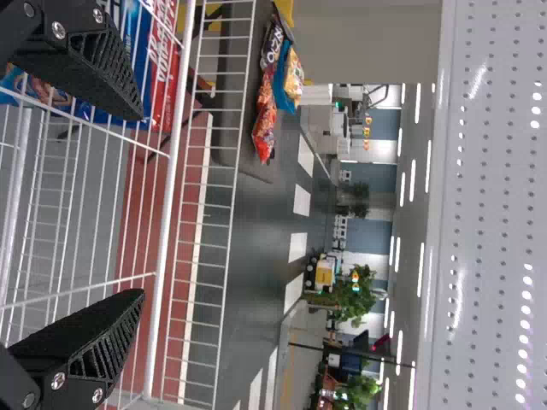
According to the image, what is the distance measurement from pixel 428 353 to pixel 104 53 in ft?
1.348

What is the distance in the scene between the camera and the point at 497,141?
0.372 m

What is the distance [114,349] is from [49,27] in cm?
11.0

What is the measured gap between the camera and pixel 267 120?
4.279ft

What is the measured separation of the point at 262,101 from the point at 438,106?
99.9 centimetres

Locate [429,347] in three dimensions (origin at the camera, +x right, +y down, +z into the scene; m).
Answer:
(0.171, 0.163, 0.375)

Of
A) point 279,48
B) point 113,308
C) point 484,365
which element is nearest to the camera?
point 113,308

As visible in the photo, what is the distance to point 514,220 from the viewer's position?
362mm

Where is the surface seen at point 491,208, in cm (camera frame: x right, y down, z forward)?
(23.6, 0.6, 36.8)

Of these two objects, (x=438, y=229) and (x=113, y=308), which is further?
(x=438, y=229)

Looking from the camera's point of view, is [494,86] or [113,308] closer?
[113,308]

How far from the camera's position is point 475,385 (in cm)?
36.5

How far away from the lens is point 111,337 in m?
0.121

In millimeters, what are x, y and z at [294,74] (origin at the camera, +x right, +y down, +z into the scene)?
(76, -568, 1484)

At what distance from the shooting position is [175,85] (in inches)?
19.30

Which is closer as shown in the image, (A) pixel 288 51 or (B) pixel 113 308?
(B) pixel 113 308

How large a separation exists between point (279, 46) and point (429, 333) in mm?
1314

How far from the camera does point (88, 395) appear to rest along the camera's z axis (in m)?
0.108

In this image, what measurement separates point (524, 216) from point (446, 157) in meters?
0.102

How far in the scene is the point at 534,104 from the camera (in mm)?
367

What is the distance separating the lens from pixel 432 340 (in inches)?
14.75

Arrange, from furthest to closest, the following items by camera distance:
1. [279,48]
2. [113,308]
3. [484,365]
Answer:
[279,48]
[484,365]
[113,308]

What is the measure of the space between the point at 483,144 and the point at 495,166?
0.092 feet
